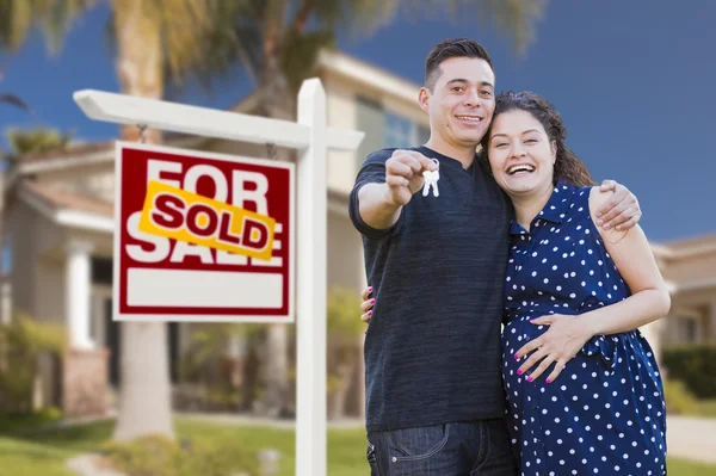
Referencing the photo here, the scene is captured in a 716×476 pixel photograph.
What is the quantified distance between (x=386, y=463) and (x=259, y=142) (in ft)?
5.08

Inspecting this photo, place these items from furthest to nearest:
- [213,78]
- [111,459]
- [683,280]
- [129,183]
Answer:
[683,280]
[213,78]
[111,459]
[129,183]

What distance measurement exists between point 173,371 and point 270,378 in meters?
3.11

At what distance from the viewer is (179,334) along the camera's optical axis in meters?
18.2

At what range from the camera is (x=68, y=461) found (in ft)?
31.7

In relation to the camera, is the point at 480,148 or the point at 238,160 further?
the point at 238,160

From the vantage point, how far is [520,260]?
2338mm

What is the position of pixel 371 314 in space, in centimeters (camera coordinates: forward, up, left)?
(243, -21, -4)

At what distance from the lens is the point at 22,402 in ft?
47.9

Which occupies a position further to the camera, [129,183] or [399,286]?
[129,183]

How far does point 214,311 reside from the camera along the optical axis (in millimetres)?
3375

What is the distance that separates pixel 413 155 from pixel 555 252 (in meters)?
0.48

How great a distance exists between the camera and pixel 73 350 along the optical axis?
14508mm

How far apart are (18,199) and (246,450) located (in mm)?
9824

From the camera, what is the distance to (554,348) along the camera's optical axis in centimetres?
220

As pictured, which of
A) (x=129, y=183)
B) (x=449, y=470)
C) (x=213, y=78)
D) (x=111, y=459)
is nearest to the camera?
(x=449, y=470)

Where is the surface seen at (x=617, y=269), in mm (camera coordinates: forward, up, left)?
(2277, -81, -674)

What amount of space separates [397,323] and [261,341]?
1214 cm

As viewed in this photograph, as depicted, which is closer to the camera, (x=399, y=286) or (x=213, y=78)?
(x=399, y=286)

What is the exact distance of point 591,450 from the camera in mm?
2164

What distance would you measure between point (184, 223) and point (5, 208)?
15.2m

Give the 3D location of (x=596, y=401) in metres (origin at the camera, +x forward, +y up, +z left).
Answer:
(2.18, -0.41, -0.59)

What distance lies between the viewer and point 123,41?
34.4 feet
